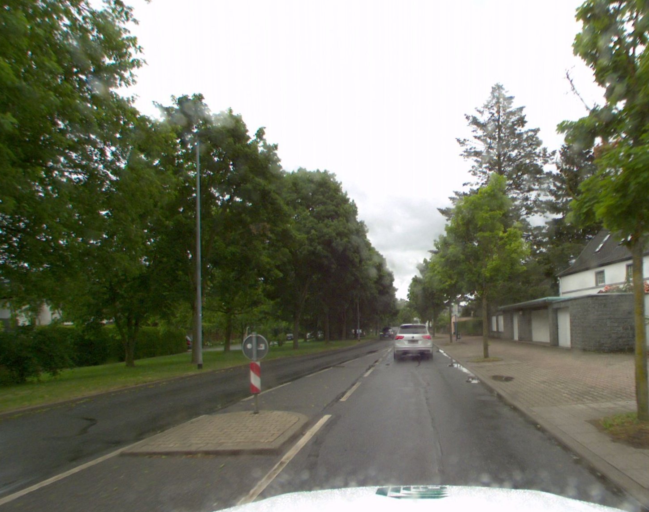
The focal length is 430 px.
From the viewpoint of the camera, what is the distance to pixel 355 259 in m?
29.2

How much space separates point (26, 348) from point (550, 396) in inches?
668

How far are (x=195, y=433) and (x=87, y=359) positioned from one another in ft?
90.1

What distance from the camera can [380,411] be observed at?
735 centimetres

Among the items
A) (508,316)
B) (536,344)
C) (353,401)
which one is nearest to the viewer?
(353,401)

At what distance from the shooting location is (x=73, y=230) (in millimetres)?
14887

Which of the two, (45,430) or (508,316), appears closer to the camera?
(45,430)

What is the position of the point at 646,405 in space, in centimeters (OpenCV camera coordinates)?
(527, 237, 604)

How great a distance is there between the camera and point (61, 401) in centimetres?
971

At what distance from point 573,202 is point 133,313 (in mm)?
22586

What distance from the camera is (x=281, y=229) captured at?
21051 millimetres

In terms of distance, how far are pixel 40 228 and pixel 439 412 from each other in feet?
38.1

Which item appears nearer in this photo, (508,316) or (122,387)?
(122,387)

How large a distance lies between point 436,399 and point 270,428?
3.79 metres

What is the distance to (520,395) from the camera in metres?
8.06

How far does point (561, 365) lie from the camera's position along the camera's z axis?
39.8 feet

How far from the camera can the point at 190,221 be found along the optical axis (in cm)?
1704

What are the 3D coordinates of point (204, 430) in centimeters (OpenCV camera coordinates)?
(-163, 242, 619)

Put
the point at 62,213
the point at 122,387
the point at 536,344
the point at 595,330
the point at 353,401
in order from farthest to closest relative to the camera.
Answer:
the point at 536,344 > the point at 595,330 > the point at 62,213 > the point at 122,387 > the point at 353,401

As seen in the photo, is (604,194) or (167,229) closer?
(604,194)

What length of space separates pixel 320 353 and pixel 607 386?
18.1m

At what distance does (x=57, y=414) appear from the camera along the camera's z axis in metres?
8.70

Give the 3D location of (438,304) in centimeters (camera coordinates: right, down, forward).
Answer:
(1510, 617, 5512)
